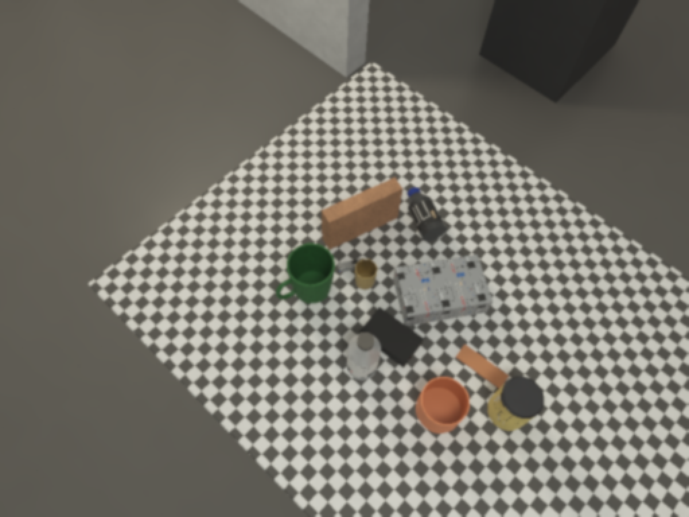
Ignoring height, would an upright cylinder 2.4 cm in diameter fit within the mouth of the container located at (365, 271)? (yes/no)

yes

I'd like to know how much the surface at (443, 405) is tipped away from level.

0°

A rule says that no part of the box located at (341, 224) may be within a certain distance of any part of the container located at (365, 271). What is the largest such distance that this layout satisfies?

7.8 cm

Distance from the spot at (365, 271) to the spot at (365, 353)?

24.4 cm

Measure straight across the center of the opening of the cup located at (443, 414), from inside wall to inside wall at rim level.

8.2 cm

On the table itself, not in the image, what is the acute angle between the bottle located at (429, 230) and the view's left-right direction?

70°

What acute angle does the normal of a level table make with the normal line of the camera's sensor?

28°

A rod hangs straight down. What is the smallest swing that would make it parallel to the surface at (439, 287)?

90°

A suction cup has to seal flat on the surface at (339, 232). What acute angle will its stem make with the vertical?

90°

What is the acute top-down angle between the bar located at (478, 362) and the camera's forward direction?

54°

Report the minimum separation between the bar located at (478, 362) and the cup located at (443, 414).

6.3 cm

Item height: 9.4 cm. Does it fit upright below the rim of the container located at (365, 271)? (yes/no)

no

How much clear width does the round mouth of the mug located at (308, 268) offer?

8.6 cm

